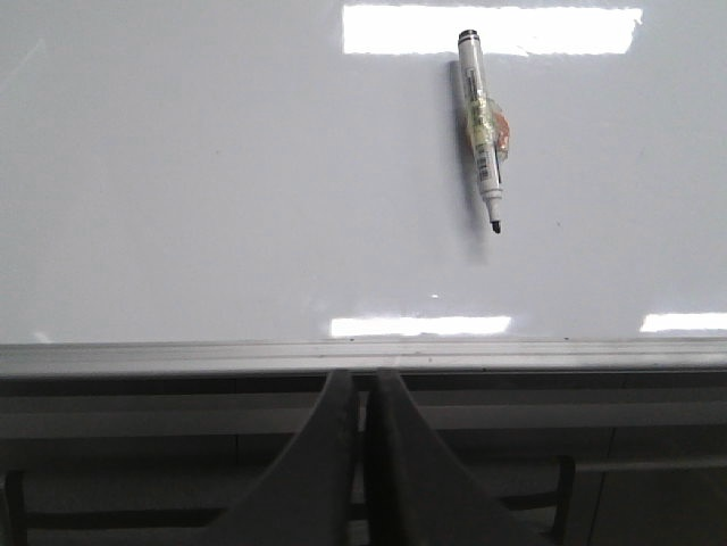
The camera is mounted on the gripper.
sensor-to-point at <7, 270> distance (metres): 0.323
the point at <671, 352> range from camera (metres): 0.358
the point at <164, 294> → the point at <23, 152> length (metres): 0.121
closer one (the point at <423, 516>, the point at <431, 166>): point at <423, 516>
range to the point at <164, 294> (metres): 0.331
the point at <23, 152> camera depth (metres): 0.339
